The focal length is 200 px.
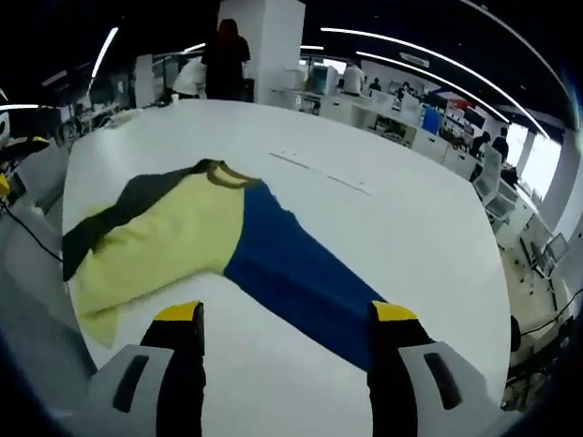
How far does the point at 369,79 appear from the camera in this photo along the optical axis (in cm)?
470.9

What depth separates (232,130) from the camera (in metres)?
0.669

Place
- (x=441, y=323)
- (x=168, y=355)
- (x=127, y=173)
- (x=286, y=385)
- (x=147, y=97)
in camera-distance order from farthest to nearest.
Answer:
1. (x=147, y=97)
2. (x=127, y=173)
3. (x=441, y=323)
4. (x=286, y=385)
5. (x=168, y=355)

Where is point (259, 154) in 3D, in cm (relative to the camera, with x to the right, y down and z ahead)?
(-8.8, -17.6, 52.1)

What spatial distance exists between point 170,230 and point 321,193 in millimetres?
296

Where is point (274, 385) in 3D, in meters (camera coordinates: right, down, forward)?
(-0.016, 0.167, 0.145)

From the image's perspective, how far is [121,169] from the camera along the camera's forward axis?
1.387 feet

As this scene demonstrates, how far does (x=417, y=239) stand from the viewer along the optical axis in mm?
329

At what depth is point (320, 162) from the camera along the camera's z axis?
0.520 metres

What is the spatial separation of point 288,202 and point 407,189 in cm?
34.2

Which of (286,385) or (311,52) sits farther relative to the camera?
(311,52)

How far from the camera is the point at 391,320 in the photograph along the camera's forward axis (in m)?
0.081

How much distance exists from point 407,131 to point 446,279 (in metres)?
4.736

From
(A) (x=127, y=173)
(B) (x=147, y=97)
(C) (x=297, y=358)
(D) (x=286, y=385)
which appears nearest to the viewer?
(D) (x=286, y=385)

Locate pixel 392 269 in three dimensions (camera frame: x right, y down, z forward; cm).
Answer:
(15.6, 7.9, 27.2)

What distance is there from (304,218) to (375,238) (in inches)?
5.08

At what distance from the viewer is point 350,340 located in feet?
0.616

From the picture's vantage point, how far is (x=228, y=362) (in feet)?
0.519

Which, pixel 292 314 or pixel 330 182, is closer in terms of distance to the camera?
pixel 292 314

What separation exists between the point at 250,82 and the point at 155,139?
7.888ft

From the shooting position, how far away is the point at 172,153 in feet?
1.645

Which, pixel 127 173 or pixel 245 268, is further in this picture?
pixel 127 173

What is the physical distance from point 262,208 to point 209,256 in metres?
0.132
